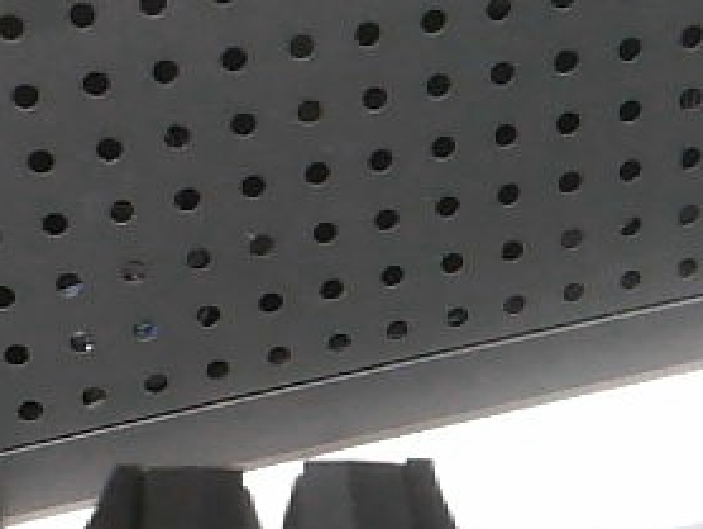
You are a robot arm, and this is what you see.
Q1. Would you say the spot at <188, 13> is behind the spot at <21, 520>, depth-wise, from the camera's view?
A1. No.

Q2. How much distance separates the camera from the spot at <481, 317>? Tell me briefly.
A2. Measured from the camera, the spot at <481, 317> is 330 millimeters away.

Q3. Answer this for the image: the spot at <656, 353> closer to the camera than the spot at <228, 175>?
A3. No.

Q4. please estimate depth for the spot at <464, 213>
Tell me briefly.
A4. The estimated depth of the spot at <464, 213> from the camera is 316 millimeters.

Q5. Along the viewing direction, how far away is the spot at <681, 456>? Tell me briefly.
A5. The spot at <681, 456> appears at a camera distance of 337 millimeters.

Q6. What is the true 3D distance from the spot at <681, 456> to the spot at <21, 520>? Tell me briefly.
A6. distance from the spot at <681, 456> to the spot at <21, 520> is roughly 174 millimeters

